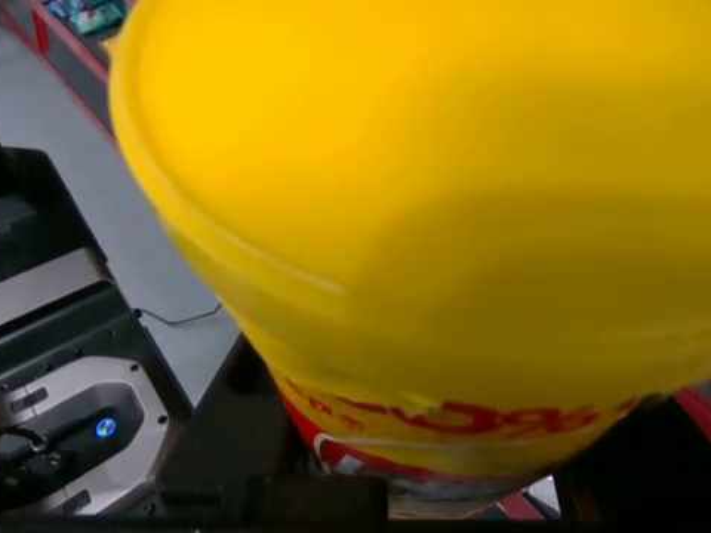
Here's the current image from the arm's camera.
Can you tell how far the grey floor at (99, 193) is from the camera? 168.9 centimeters
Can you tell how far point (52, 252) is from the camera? 49.9 centimeters
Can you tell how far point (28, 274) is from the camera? 47.8 centimeters
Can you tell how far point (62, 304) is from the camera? 46.8 centimeters
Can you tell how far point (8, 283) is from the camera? 47.0 centimeters
